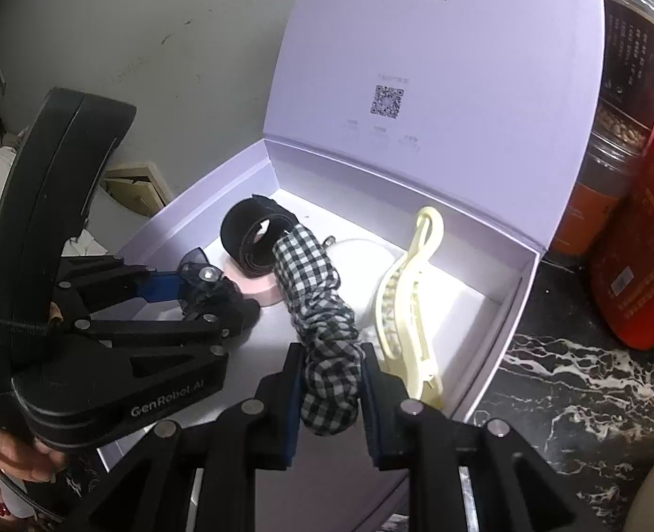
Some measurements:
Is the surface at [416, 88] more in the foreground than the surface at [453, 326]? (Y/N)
Y
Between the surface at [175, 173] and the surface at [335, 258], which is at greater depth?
The surface at [175, 173]
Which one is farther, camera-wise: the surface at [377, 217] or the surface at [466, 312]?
The surface at [377, 217]
